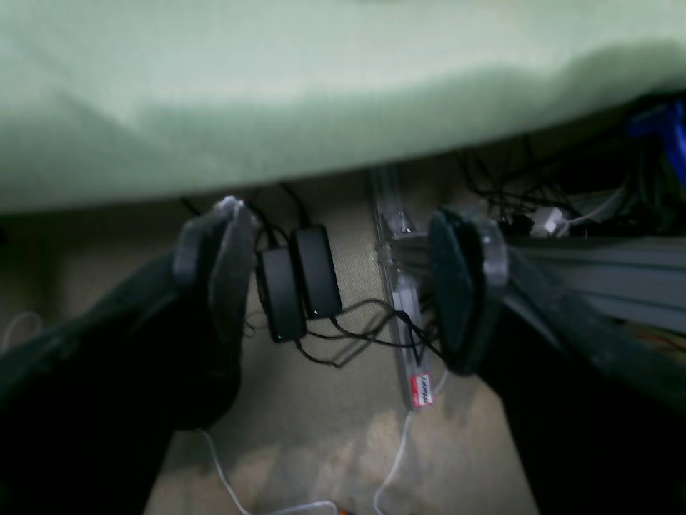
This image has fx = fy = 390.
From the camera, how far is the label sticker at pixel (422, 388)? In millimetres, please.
979 millimetres from the camera.
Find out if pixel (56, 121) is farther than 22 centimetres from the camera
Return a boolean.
false
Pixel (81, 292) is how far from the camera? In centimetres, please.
Roughly 82.6 centimetres.
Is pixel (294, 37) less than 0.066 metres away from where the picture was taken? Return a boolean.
false
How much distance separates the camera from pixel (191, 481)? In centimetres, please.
89.9 centimetres or so.
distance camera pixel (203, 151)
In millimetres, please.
It's 149 millimetres away.
